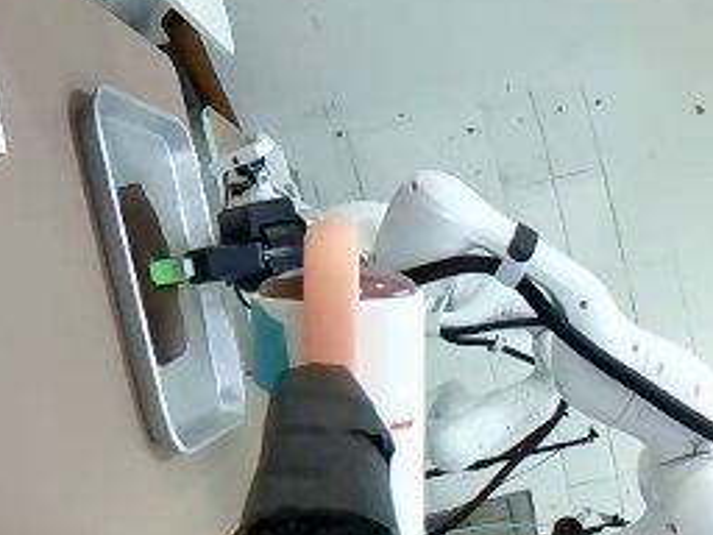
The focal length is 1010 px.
> Which object lies further away from the lens, the spot at x=318, y=163 or the spot at x=84, y=505? Answer in a sentence.
The spot at x=318, y=163 is the more distant one.
> Which object lies further away from the lens, the spot at x=20, y=185 or the spot at x=686, y=37? Answer in a sentence.
The spot at x=686, y=37 is the more distant one.
> Which object lies further away from the lens, the spot at x=132, y=51 or the spot at x=421, y=40? Answer in a sentence.
The spot at x=421, y=40 is the more distant one.
